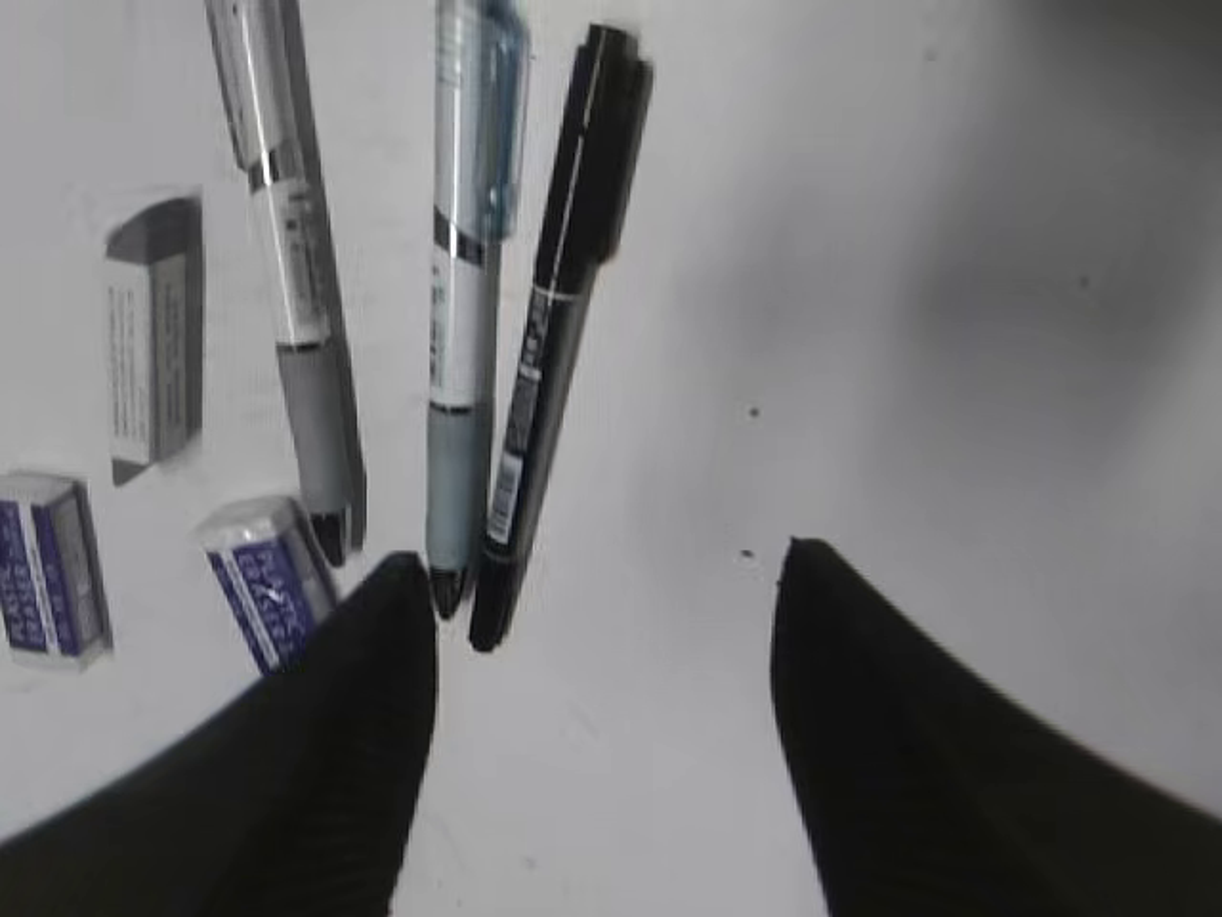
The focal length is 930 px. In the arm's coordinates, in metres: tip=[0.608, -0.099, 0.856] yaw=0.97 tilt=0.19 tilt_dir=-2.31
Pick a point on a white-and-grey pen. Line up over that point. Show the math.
White-and-grey pen: at (296, 268)
Where the gripper would land: (672, 393)
Offset right in the image ~ -0.076 m
Offset up in the image ~ 0.026 m
Image right, in the arm's axes = (cos(yaw), sin(yaw)) = (cos(0.97), sin(0.97)) = (0.565, 0.825)
Image up, in the arm's axes = (-sin(yaw), cos(yaw)) = (-0.825, 0.565)
Move = offset right * image right + offset up * image up = -0.076 * (0.565, 0.825) + 0.026 * (-0.825, 0.565) = (-0.064, -0.048) m
New position = tip + move = (0.608, -0.099) + (-0.064, -0.048) = (0.544, -0.147) m
Distance to move = sqrt((-0.064)**2 + (-0.048)**2) = 0.080 m
Lined up before moving (within 0.02 m)? 0.080 >= 0.02, so no
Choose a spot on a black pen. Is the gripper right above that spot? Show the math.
Black pen: at (564, 308)
Where the gripper would land: (672, 393)
Offset right in the image ~ -0.022 m
Offset up in the image ~ 0.019 m
Image right, in the arm's axes = (cos(yaw), sin(yaw)) = (cos(0.97), sin(0.97)) = (0.565, 0.825)
Image up, in the arm's axes = (-sin(yaw), cos(yaw)) = (-0.825, 0.565)
Move = offset right * image right + offset up * image up = -0.022 * (0.565, 0.825) + 0.019 * (-0.825, 0.565) = (-0.028, -0.007) m
New position = tip + move = (0.608, -0.099) + (-0.028, -0.007) = (0.580, -0.106) m
Distance to move = sqrt((-0.028)**2 + (-0.007)**2) = 0.029 m
Lined up (within 0.02 m)? 0.029 >= 0.02, so no
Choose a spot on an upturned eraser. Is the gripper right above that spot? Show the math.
Upturned eraser: at (159, 335)
Where the gripper would land: (672, 393)
Offset right in the image ~ -0.105 m
Offset up in the image ~ 0.012 m
Image right, in the arm's axes = (cos(yaw), sin(yaw)) = (cos(0.97), sin(0.97)) = (0.565, 0.825)
Image up, in the arm's axes = (-sin(yaw), cos(yaw)) = (-0.825, 0.565)
Move = offset right * image right + offset up * image up = -0.105 * (0.565, 0.825) + 0.012 * (-0.825, 0.565) = (-0.069, -0.080) m
New position = tip + move = (0.608, -0.099) + (-0.069, -0.080) = (0.539, -0.179) m
Distance to move = sqrt((-0.069)**2 + (-0.080)**2) = 0.106 m
Lined up (within 0.02 m)? 0.106 >= 0.02, so no
